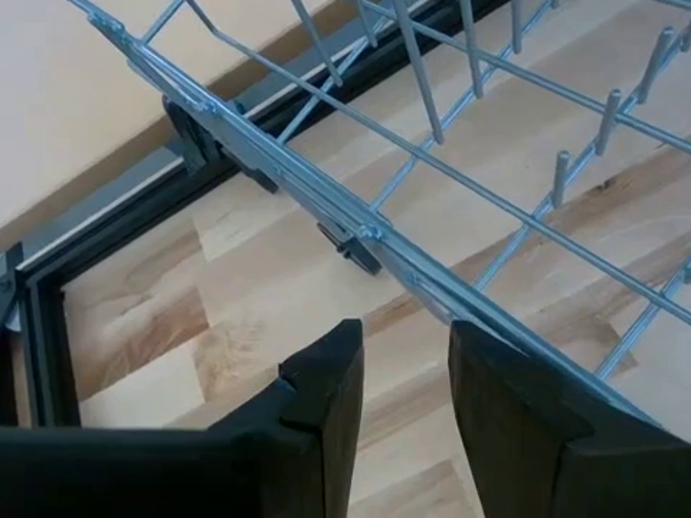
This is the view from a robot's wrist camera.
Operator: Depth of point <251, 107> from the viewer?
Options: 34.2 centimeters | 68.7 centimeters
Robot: 34.2 centimeters
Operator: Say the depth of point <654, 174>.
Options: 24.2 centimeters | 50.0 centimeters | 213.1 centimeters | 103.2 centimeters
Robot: 24.2 centimeters
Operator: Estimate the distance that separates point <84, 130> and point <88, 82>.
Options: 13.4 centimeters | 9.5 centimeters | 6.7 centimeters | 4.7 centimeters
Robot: 4.7 centimeters
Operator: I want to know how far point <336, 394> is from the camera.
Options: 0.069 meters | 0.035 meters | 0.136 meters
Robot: 0.069 meters
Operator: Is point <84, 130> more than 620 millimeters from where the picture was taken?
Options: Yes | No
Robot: No
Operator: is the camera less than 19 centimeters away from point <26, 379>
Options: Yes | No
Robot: No
